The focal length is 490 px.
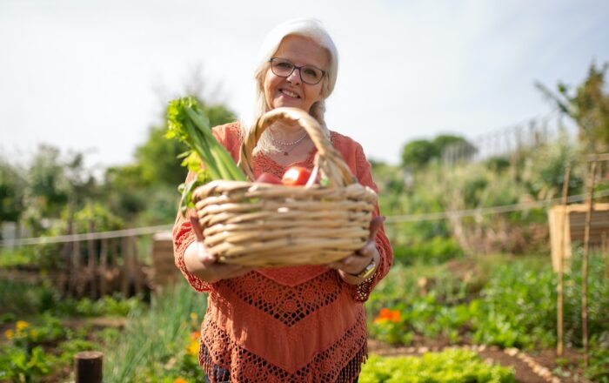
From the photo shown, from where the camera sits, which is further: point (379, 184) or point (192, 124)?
point (379, 184)

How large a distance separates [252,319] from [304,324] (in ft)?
0.53

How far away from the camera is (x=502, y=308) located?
436cm

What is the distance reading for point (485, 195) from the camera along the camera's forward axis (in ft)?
32.1

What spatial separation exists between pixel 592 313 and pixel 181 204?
12.4 ft

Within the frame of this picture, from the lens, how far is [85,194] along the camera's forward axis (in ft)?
37.5

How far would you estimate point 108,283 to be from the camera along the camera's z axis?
6750 millimetres

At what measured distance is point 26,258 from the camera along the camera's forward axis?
6.98 m

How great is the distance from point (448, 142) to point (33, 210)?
5506cm

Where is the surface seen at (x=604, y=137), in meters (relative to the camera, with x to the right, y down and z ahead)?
(5.69, -1.03, 9.22)

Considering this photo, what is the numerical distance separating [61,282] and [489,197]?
27.2 ft

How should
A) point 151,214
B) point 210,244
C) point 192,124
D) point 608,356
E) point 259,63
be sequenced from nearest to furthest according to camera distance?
1. point 210,244
2. point 192,124
3. point 259,63
4. point 608,356
5. point 151,214

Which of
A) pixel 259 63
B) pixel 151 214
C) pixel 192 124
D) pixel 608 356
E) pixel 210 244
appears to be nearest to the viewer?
pixel 210 244

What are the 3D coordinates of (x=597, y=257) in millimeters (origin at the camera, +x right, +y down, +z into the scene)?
(2727, 612, 4520)

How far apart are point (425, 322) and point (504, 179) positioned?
24.5 ft

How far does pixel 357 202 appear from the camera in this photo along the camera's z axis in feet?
3.82

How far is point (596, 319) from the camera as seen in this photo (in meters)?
3.91

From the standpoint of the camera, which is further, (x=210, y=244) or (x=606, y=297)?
(x=606, y=297)

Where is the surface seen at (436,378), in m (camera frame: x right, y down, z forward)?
(0.78, 1.10, 2.86)

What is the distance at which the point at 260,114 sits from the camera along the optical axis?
172 centimetres

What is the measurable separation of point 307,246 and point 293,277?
0.45 metres

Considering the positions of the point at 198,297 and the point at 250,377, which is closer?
the point at 250,377

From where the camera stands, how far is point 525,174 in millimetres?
10719
